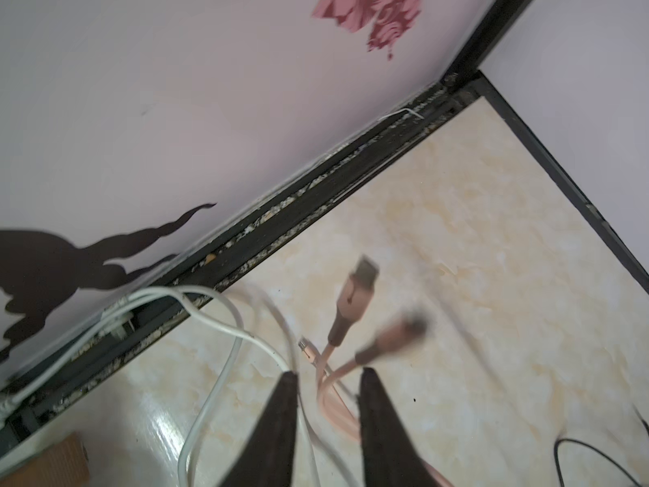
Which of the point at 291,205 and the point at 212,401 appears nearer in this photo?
the point at 212,401

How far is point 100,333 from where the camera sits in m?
0.29

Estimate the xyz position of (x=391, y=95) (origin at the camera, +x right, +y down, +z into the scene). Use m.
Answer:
(0.090, -0.184, 0.354)

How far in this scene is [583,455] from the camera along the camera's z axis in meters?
0.30

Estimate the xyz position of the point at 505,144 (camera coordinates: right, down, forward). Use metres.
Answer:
(0.248, -0.127, 0.365)

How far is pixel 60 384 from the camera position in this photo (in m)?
0.27

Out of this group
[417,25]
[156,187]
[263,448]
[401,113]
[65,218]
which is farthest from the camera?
[401,113]

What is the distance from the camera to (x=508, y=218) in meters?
0.35

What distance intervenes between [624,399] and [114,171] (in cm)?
54.9

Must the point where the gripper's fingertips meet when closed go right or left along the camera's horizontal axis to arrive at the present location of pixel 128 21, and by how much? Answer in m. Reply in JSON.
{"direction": "left", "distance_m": 0.080}

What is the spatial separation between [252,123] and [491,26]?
33.3cm

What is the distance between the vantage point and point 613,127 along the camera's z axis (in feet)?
1.04

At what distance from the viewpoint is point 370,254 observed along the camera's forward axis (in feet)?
1.03

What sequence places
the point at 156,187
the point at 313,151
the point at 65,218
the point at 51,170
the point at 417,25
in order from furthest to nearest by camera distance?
1. the point at 313,151
2. the point at 417,25
3. the point at 156,187
4. the point at 65,218
5. the point at 51,170

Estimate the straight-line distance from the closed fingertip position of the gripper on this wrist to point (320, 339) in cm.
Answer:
20.0

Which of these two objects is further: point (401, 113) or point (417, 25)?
point (401, 113)

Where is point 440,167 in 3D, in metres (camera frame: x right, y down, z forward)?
(0.149, -0.092, 0.346)

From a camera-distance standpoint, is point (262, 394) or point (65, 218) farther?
point (262, 394)

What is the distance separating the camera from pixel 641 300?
350mm

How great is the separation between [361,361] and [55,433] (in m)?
0.28

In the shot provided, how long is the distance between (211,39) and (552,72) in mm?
410

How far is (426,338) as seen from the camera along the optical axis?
0.30 meters

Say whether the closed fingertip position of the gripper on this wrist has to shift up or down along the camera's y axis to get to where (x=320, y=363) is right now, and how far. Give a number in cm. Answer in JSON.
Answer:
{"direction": "down", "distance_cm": 6.8}

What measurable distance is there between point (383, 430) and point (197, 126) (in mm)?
192

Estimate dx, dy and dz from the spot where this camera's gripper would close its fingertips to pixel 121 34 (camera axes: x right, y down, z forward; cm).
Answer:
(-8.5, -12.9, 1.5)

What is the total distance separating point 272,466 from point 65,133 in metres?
0.16

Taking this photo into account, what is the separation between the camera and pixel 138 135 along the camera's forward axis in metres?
0.16
